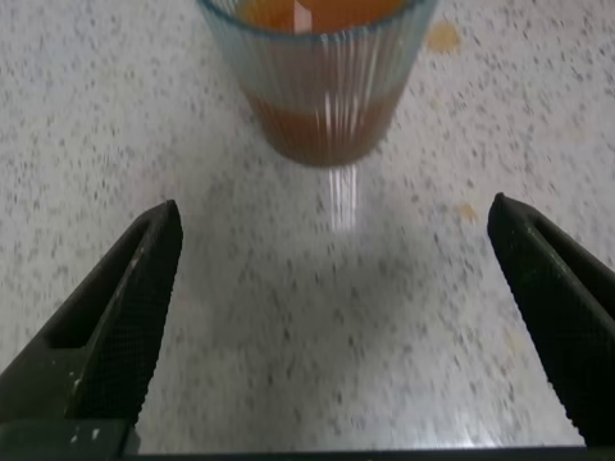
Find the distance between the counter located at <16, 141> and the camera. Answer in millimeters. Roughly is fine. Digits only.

233

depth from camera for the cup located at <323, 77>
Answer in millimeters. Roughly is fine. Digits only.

126

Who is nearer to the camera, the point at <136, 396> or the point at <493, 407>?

point at <136, 396>

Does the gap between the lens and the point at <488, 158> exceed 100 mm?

Yes

